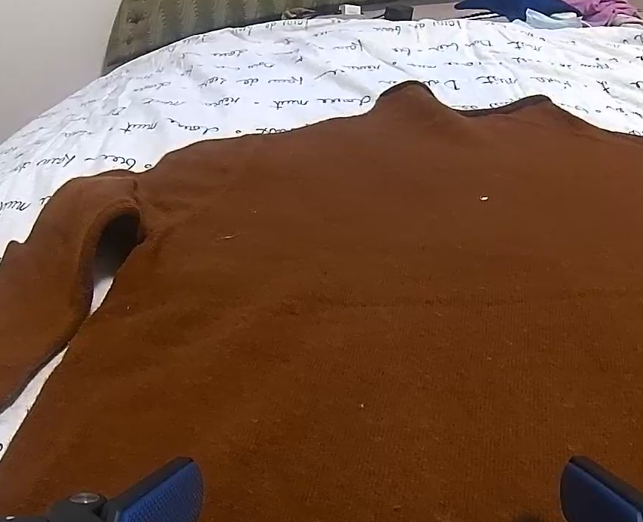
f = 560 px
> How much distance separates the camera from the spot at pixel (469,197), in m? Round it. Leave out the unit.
0.32
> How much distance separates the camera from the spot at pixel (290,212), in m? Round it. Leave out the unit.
0.32
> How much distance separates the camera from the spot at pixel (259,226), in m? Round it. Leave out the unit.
0.31
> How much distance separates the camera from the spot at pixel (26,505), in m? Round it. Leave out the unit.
0.17
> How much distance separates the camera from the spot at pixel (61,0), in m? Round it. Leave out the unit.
1.05
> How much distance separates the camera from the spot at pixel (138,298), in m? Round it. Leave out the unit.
0.27
